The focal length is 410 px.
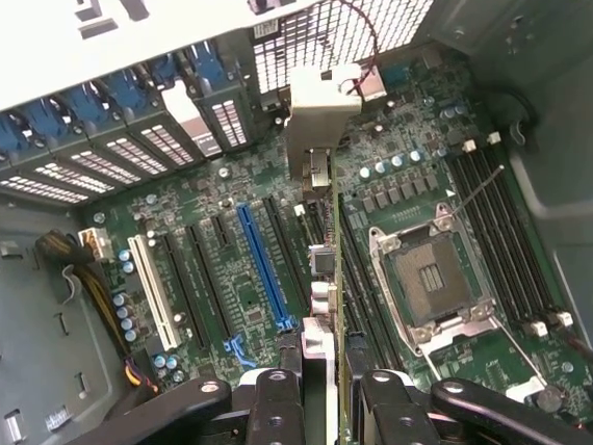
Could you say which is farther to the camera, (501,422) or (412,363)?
(412,363)

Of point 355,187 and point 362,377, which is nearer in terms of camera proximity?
point 362,377

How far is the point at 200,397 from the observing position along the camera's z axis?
96 millimetres

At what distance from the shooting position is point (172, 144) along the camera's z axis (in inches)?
9.97

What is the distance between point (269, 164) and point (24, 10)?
9.73 inches

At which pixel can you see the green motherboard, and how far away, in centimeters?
(225,260), 30.6 centimeters

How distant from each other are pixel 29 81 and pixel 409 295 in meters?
0.263

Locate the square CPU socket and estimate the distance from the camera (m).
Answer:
[429, 283], 0.306 m

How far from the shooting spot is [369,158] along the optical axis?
12.40 inches

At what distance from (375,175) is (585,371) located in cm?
21.8

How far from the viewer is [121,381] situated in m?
0.286

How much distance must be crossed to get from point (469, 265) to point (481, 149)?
90 mm

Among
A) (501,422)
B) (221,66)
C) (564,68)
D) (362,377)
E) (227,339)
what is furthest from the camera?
(227,339)

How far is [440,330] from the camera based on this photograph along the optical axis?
30.0 centimetres

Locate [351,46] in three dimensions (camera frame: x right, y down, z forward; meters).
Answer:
(0.034, -0.111, 0.257)

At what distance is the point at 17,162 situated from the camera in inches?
8.01

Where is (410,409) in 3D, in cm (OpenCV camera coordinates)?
(2.5, 4.1, 9.0)

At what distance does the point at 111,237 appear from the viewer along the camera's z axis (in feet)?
1.006

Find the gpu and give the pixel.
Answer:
(337, 283)

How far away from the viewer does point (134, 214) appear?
30.8 centimetres
